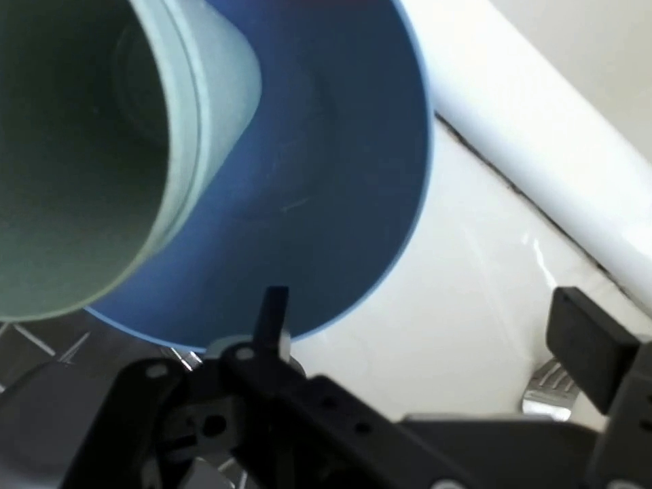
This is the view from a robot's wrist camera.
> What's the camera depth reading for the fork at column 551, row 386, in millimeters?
Around 263 mm
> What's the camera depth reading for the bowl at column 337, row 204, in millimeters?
Around 224 mm
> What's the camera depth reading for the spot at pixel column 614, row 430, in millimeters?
Around 81 mm
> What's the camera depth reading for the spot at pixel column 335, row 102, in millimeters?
Around 226 mm
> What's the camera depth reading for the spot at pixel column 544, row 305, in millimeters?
Around 252 mm
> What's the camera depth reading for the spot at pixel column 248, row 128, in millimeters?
Around 237 mm
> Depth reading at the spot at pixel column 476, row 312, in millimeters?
Around 256 mm
